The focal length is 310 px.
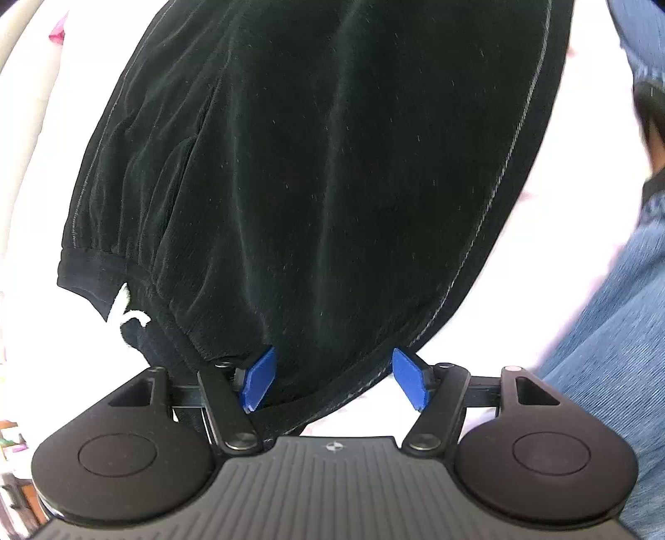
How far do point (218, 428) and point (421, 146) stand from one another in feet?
0.479

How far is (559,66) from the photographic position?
102mm

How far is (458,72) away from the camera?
0.125 metres

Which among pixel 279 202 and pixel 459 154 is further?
pixel 279 202

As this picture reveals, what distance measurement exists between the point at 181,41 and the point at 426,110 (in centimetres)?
27.5

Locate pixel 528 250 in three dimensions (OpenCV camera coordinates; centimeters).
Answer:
(9.1, -1.3, 12.4)

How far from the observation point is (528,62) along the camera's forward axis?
0.353 ft

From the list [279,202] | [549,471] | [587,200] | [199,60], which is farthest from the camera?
[199,60]

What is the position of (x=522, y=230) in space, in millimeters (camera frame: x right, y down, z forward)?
(88, -23, 125)

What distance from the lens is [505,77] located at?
115mm

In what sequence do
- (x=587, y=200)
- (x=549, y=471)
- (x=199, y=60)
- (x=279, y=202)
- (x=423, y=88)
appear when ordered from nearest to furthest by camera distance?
(x=549, y=471) < (x=587, y=200) < (x=423, y=88) < (x=279, y=202) < (x=199, y=60)

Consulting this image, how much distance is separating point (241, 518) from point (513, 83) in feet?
0.628

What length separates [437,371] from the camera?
0.327 ft

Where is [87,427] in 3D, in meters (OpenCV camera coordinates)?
(-0.061, 0.037, 0.051)

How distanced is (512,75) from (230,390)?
185 mm

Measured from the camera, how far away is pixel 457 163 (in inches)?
5.28

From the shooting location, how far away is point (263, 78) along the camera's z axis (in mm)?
166

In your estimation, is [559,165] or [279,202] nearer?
[559,165]

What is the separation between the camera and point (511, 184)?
12.4 centimetres

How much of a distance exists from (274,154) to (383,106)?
7.1 cm

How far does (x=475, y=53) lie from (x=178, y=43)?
290 millimetres

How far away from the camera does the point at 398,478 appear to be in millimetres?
50

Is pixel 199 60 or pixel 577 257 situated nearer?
pixel 577 257
